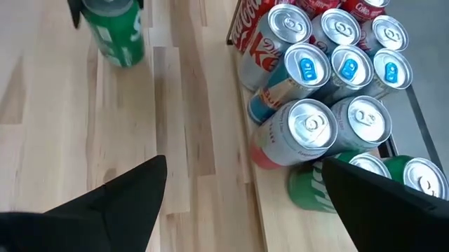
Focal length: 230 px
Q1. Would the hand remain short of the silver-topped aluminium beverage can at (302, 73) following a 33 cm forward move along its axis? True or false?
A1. false

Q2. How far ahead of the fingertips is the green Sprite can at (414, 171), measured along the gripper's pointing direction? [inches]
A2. approx. 4.2 in

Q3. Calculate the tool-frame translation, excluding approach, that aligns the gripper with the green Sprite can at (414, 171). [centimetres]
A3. 18.2 cm to the right and 7.2 cm down

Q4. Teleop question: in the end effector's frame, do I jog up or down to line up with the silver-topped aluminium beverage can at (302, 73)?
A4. up

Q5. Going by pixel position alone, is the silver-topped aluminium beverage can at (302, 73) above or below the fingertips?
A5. above

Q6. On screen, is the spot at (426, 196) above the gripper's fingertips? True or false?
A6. false

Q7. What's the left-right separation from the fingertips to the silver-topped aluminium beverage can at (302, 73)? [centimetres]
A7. 6.3 cm to the right

